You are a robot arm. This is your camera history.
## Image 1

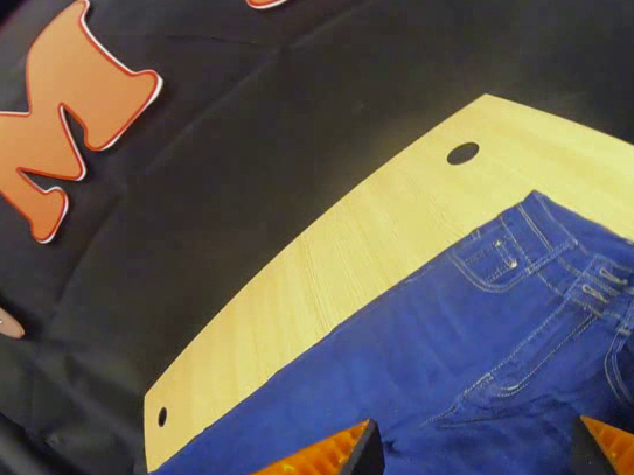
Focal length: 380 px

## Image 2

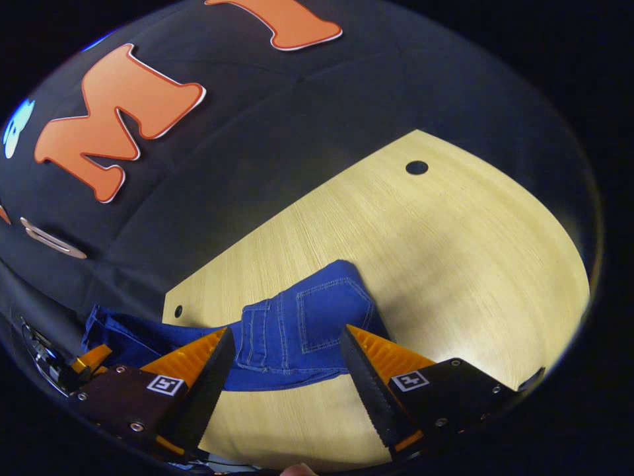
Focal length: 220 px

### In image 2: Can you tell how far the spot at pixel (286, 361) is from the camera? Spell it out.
two hundred eighty-six millimetres

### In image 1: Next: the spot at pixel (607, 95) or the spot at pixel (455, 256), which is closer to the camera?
the spot at pixel (455, 256)

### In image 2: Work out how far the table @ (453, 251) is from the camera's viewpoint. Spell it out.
two hundred ninety-six millimetres

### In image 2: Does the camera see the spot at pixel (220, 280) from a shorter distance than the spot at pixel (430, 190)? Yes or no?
no

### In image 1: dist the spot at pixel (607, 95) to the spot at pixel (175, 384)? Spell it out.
one thousand one hundred twenty-nine millimetres

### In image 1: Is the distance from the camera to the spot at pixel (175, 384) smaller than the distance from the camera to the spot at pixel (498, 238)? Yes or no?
no

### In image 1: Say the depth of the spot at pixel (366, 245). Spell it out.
five hundred forty-eight millimetres

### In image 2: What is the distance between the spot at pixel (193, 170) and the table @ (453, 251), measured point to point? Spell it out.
five hundred eleven millimetres

